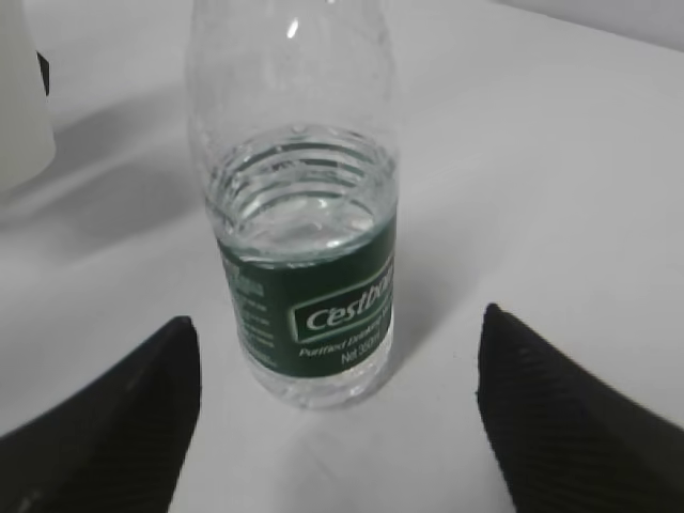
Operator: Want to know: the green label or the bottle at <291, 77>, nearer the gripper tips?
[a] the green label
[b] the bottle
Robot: a
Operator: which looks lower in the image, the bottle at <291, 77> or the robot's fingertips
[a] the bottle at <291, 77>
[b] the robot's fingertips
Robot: b
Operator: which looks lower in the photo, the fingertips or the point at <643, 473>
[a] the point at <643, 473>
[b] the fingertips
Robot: a
